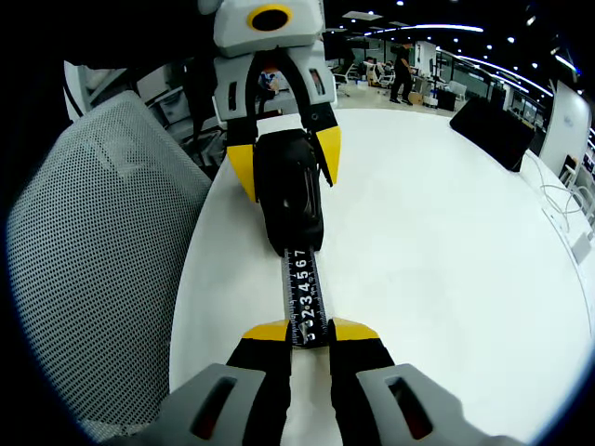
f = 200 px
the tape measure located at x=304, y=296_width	2 centimeters
